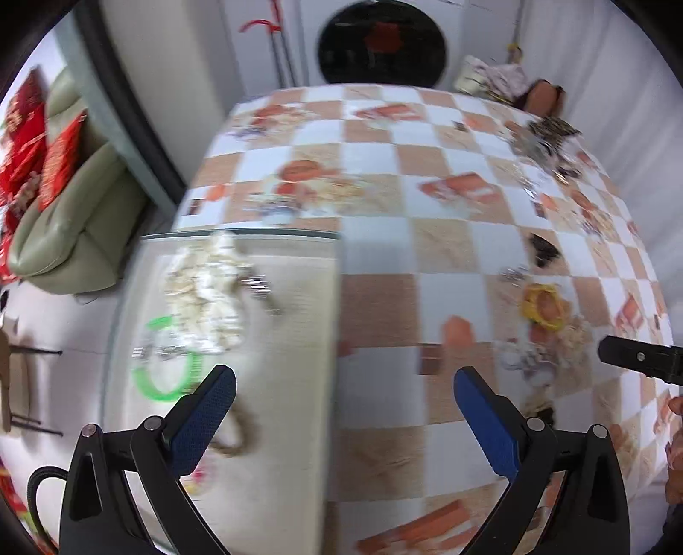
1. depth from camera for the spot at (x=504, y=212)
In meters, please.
0.260 m.
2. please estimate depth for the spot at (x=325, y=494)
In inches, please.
5.8 in.
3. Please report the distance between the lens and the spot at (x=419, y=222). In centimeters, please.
24.7 cm.
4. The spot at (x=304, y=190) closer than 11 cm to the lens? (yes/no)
No.
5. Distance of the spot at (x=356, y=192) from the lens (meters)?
0.261 m.
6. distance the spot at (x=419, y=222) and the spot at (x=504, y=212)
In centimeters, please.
11.8 cm.
